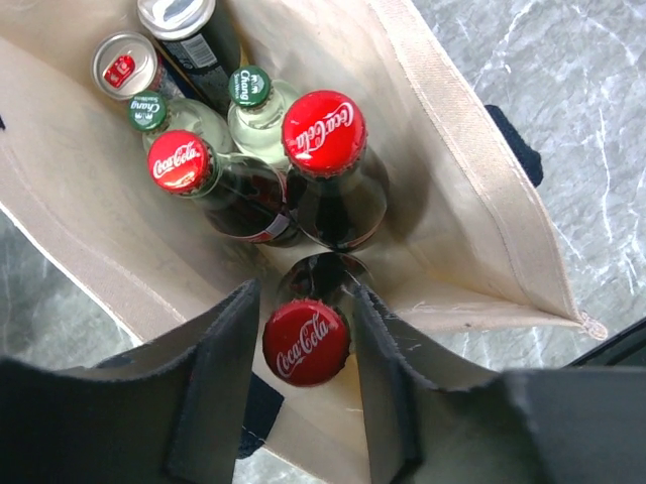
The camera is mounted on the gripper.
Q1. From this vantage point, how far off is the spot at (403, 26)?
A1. 16.1 centimeters

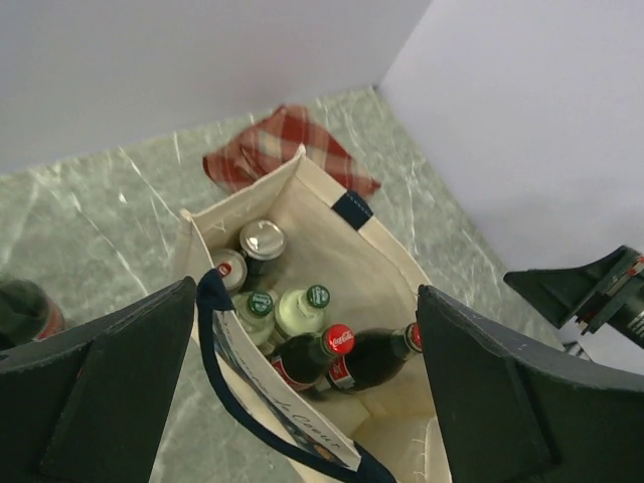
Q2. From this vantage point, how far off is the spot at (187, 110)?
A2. 64.1 centimeters

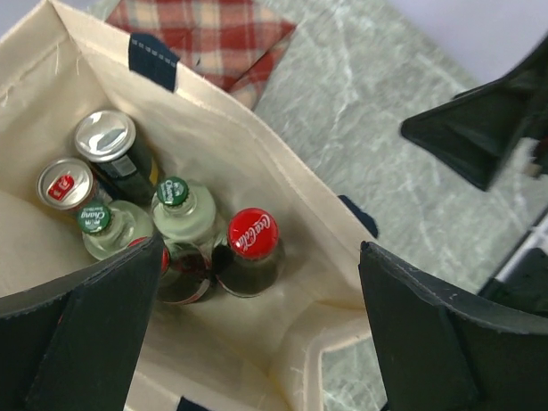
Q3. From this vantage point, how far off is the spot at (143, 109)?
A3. 31.3 centimeters

